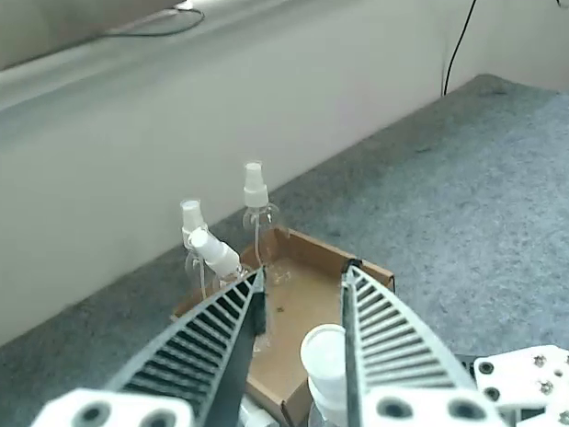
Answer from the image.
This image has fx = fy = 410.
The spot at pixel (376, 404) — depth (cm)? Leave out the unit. 7.5
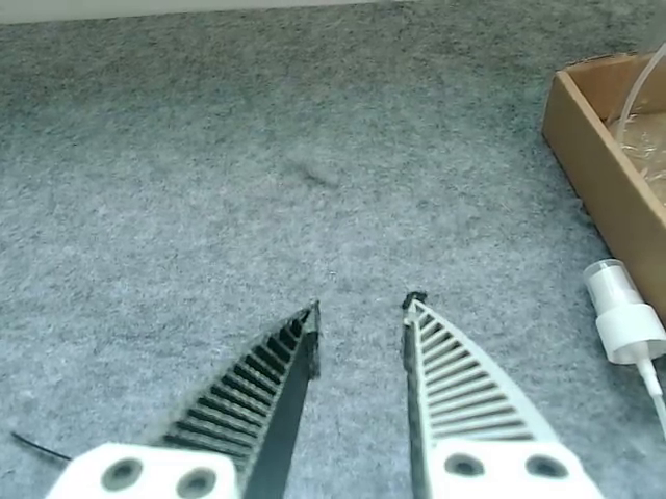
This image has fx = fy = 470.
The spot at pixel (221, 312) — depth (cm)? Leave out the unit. 23.1
